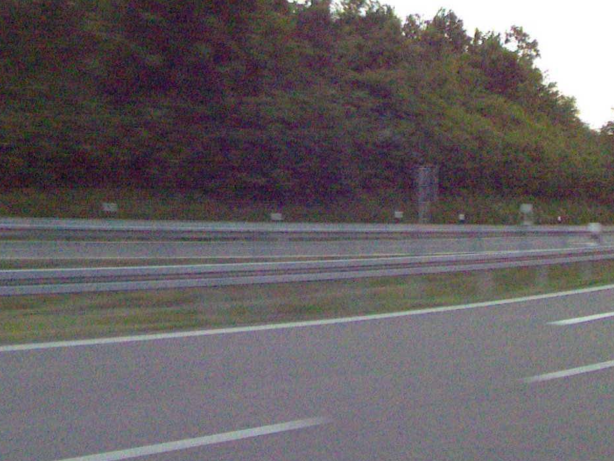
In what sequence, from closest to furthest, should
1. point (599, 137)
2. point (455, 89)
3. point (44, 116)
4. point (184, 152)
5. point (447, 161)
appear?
point (44, 116)
point (184, 152)
point (447, 161)
point (455, 89)
point (599, 137)

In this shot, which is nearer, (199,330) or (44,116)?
(199,330)

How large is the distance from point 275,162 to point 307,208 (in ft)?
7.77

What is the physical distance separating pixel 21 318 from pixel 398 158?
24.4 meters

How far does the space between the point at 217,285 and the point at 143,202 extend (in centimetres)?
1491

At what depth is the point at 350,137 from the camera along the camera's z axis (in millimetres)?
29323

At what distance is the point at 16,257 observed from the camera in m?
11.9

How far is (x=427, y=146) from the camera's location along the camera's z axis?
112ft

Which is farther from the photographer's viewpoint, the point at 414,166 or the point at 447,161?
the point at 447,161

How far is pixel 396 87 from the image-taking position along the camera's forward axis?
34.0m

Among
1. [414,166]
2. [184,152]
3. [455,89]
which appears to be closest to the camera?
[184,152]

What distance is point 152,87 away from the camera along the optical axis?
89.9 feet

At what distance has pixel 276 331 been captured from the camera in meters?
8.50

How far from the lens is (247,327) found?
8777 millimetres

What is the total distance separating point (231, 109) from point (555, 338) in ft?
62.2

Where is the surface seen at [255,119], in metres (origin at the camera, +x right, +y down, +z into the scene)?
(-2.03, -4.29, 26.01)

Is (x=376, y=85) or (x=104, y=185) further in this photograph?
(x=376, y=85)

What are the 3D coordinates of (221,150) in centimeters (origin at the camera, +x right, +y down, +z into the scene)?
(-334, -301, 2561)

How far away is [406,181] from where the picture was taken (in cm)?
3325

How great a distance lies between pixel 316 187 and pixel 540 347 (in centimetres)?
2121

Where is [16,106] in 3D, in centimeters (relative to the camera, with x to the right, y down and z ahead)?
(-972, -398, 2200)

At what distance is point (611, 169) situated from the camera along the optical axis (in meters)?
51.7

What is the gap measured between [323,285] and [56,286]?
5.39m
